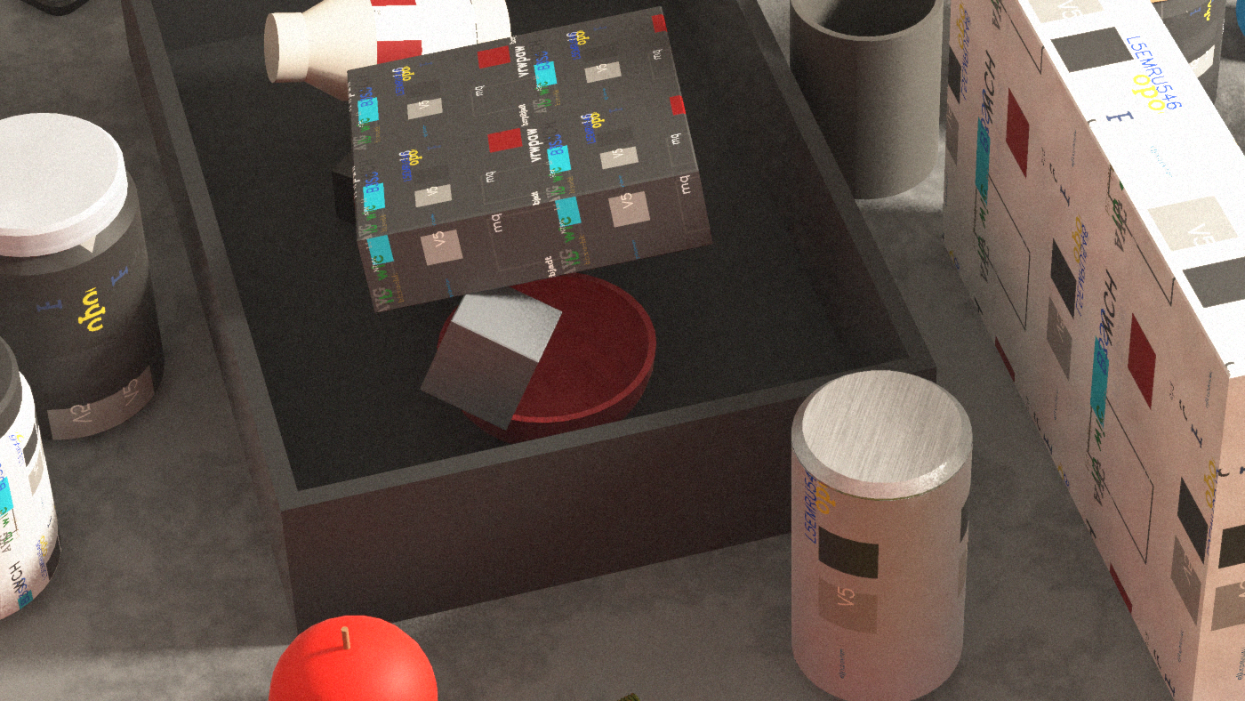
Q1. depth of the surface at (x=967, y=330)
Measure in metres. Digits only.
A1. 1.56

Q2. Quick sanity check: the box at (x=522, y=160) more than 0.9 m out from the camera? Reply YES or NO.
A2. YES

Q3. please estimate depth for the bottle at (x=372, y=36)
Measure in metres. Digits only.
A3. 1.59

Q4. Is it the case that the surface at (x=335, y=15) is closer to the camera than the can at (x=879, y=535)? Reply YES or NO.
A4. NO

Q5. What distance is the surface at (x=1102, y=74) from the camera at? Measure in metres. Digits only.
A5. 1.39

